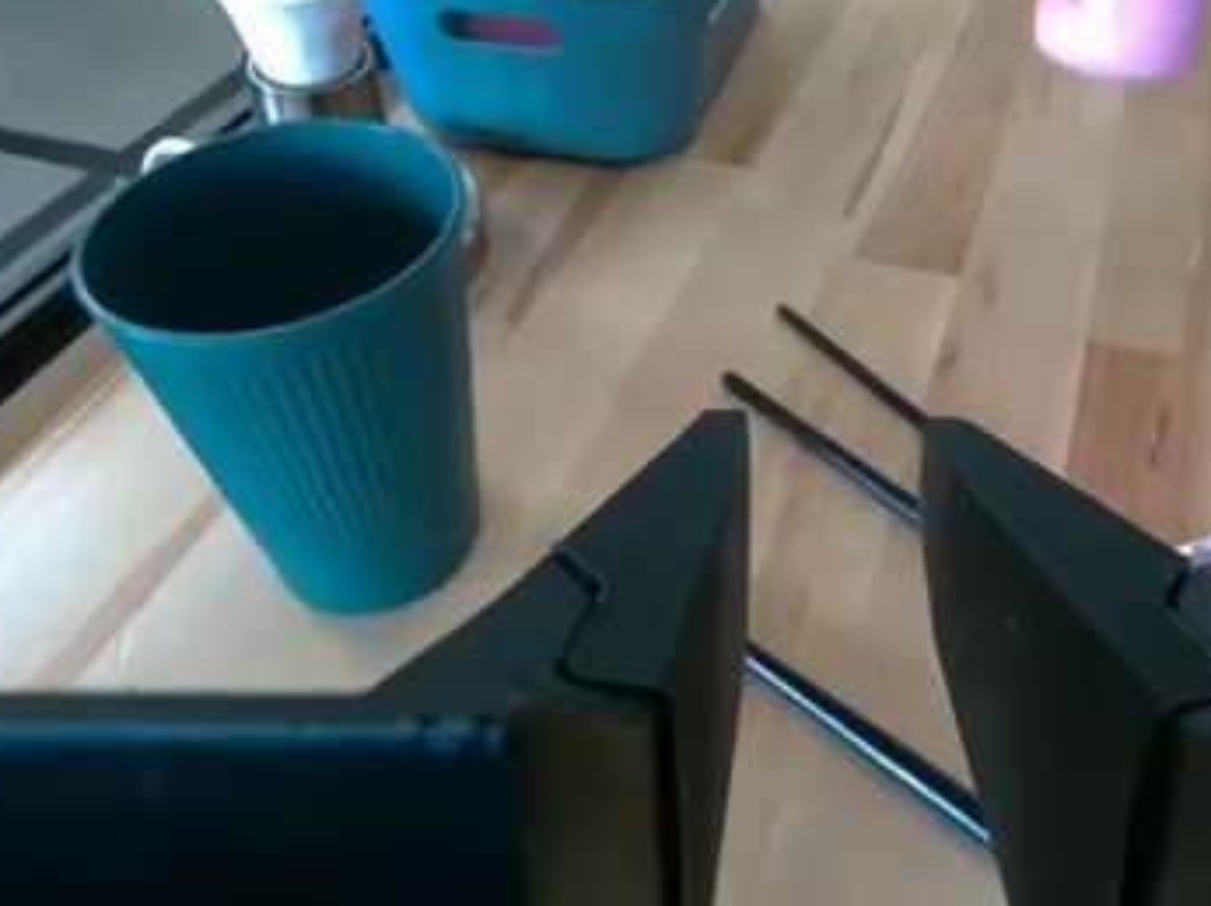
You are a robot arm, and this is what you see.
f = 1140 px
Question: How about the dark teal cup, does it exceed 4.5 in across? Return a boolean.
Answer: False

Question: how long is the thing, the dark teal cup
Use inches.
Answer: 4.4

